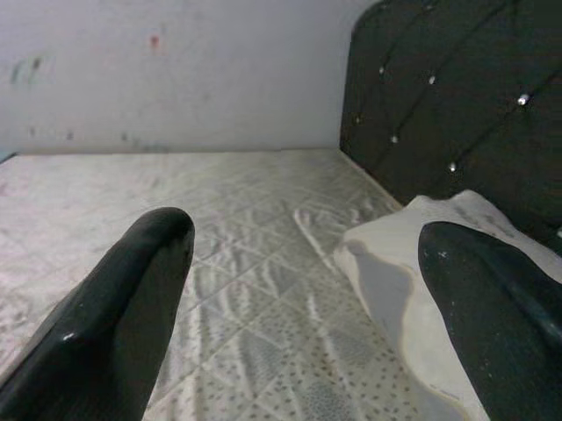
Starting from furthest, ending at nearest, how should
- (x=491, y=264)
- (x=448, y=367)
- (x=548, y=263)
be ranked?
(x=548, y=263)
(x=448, y=367)
(x=491, y=264)

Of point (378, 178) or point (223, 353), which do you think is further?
point (378, 178)

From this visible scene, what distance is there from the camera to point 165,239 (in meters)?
0.083

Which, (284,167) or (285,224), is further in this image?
(284,167)

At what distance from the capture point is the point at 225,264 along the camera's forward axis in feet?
2.443

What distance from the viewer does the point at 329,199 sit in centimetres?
104.7

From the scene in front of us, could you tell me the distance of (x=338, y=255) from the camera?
0.741 meters

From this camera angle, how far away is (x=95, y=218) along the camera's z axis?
88.4cm

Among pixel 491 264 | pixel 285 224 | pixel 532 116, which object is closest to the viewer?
pixel 491 264

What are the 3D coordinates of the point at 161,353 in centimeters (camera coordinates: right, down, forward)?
(-2.9, 3.4, 8.4)

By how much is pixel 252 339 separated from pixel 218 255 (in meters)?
0.245

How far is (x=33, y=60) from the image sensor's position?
3.827 feet

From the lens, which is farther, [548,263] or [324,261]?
[324,261]

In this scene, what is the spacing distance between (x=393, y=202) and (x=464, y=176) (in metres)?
0.279

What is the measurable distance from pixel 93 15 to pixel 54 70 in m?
0.226

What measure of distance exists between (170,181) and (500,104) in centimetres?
88.4

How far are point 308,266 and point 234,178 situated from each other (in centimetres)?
50.1

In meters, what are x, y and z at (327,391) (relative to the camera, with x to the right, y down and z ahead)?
(0.061, 0.256, 0.501)

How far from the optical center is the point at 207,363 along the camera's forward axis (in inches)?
20.81

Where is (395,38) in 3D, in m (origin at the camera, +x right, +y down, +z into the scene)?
(0.315, -0.485, 1.012)

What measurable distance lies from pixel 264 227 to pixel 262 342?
363mm

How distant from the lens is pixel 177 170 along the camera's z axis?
119.6cm

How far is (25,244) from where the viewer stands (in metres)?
0.775
